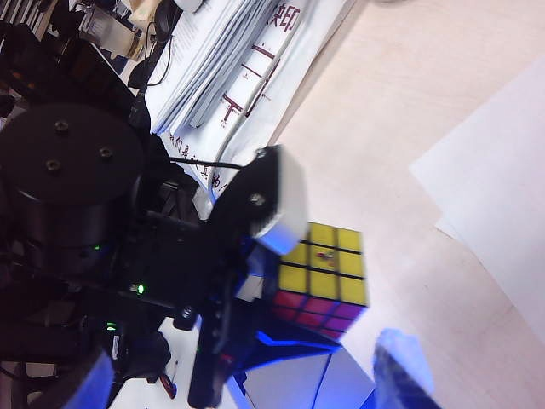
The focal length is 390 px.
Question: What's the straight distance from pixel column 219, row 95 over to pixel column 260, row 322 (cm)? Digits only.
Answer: 48.3

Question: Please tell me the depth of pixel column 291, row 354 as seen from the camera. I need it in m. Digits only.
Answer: 0.252

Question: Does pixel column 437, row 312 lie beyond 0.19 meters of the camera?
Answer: yes

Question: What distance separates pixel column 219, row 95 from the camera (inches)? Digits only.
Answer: 24.8

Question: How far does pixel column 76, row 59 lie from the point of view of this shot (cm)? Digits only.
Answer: 230.6

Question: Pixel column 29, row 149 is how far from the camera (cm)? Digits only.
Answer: 17.1

